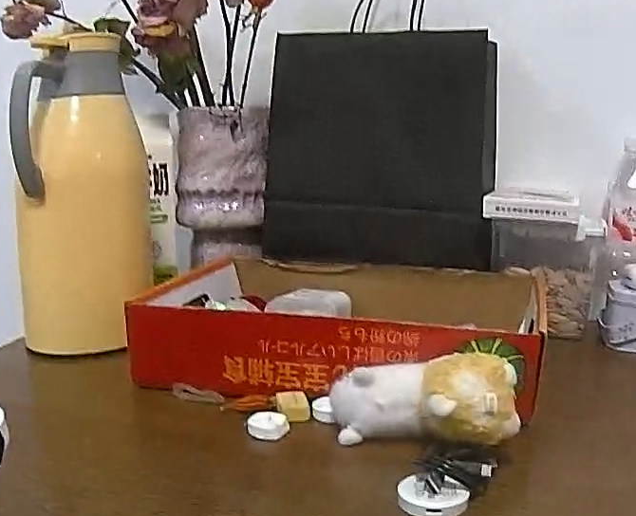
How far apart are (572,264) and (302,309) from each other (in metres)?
0.28

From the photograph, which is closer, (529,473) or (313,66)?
(529,473)

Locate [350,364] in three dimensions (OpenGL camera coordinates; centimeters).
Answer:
(2.3, -7.7, -50.6)

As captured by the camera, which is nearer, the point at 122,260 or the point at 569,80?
the point at 122,260

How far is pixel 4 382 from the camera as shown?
23.09 inches

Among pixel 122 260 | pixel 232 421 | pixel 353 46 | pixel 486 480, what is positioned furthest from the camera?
pixel 353 46

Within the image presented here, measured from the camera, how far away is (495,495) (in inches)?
15.06

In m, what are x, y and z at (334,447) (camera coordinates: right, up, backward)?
(0.010, -0.122, -0.449)

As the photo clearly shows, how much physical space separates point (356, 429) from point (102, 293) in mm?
315

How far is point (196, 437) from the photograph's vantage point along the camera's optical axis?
46.6 cm

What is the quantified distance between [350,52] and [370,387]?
0.44 metres

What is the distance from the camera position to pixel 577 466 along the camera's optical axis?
16.32 inches

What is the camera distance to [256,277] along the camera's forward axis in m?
0.75

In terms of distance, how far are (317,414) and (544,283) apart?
0.914 ft

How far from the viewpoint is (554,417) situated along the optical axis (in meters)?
0.50

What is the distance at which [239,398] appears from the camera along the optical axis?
1.746ft

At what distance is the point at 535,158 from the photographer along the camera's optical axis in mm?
800

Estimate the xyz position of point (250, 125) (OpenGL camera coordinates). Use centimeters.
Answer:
(-7.9, 15.4, -80.8)

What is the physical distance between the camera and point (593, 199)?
2.571 feet

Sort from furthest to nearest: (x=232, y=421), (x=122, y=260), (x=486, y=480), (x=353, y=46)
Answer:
1. (x=353, y=46)
2. (x=122, y=260)
3. (x=232, y=421)
4. (x=486, y=480)

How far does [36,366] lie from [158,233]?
25.2 cm

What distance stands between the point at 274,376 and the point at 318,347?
4.2 centimetres
